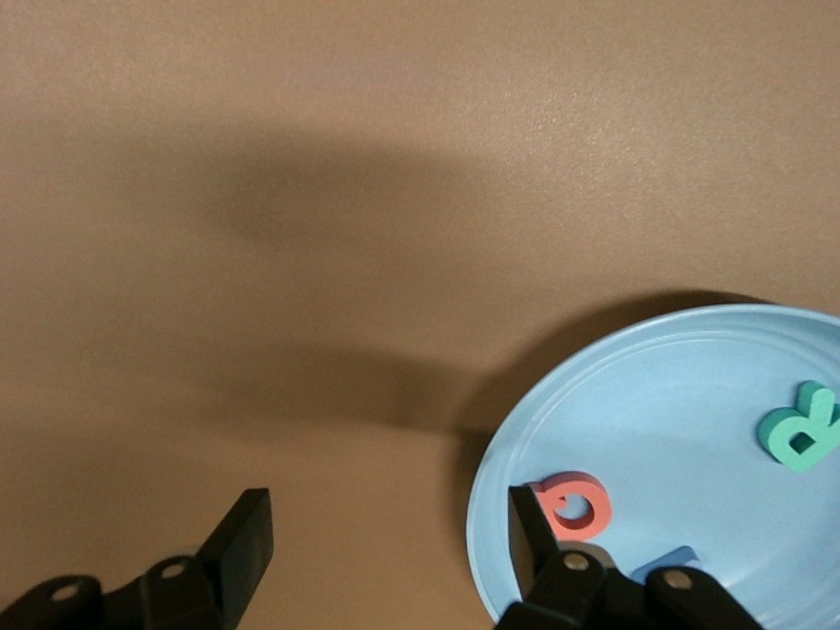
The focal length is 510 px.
Is the blue plate at <654, 410> left or right of the gripper, and by how much? No need to be exact. Tell me briefly.
From here, 109mm to the right.

How far away along the pointing direction is the blue plate at <654, 410> from the gripper fingertips? No need to be exact. Tell me briefly.
The blue plate at <654, 410> is 51mm ahead.

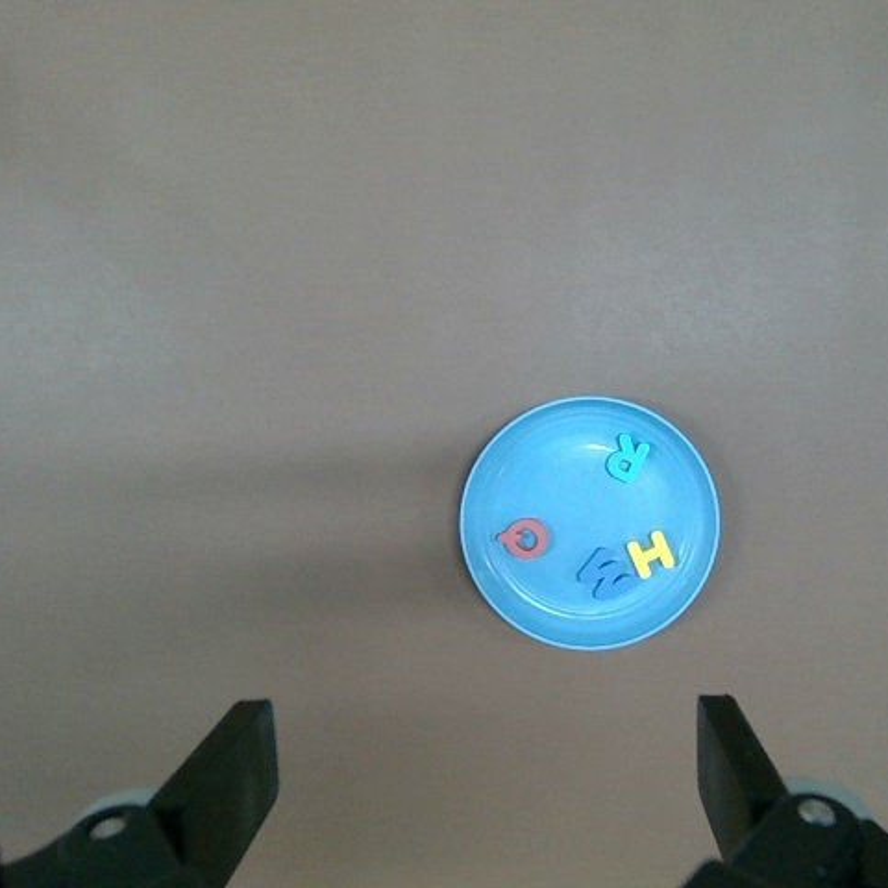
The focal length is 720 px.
Is the blue plate at <591, 509> left or right of the gripper, and by how much? No need to be exact. Tell me briefly.
From here, 59mm to the right.

How far away along the pointing direction is the blue plate at <591, 509> from the gripper fingertips? No need to be exact. Tell me briefly.
The blue plate at <591, 509> is 398mm ahead.

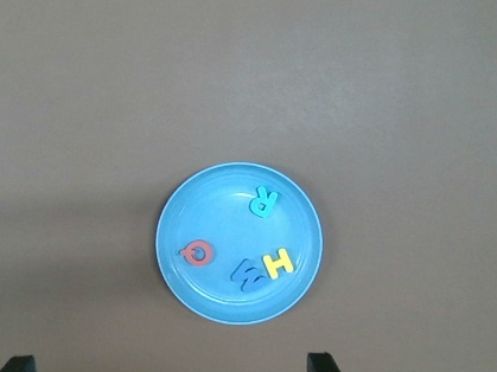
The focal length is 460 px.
Is the blue plate at <239, 236> left or right of the gripper, and by how much? No need to be exact. Tell me briefly.
From here, 59mm to the right.

How far away along the pointing direction is the blue plate at <239, 236> from the gripper fingertips? No need to be exact. Tell me briefly.
The blue plate at <239, 236> is 398mm ahead.

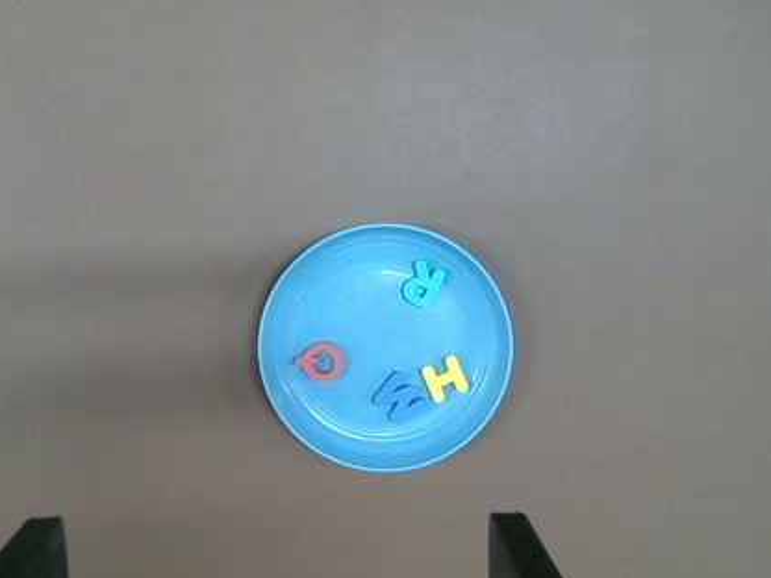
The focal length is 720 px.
Is the blue plate at <386, 326> left or right of the gripper, and by how much? No need to be exact. Tell me briefly.
From here, 63mm to the right.

How far away along the pointing direction is the blue plate at <386, 326> from the gripper fingertips? No need to be exact. Tell me briefly.
The blue plate at <386, 326> is 408mm ahead.

